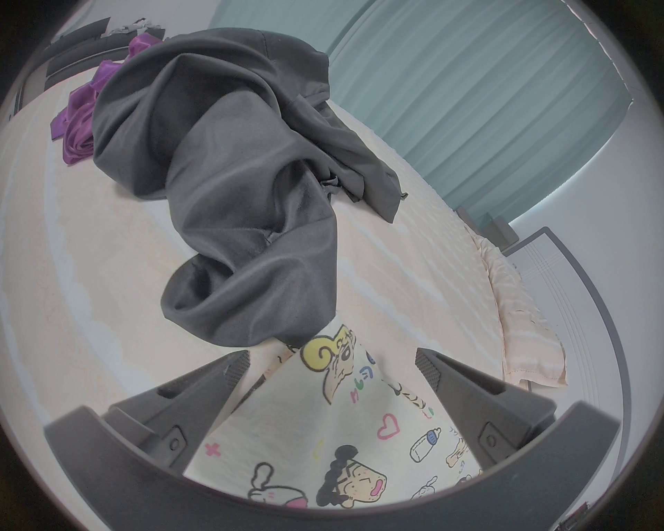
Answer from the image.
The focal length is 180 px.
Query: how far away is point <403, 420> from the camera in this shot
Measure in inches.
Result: 4.3 inches.
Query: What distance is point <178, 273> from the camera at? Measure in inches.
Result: 3.0 inches.
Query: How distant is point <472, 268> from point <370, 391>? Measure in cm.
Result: 54.0 centimetres.
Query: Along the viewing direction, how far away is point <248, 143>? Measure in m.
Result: 0.085 metres.
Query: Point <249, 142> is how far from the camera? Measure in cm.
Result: 8.5 centimetres.
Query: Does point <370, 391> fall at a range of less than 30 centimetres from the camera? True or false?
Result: True.
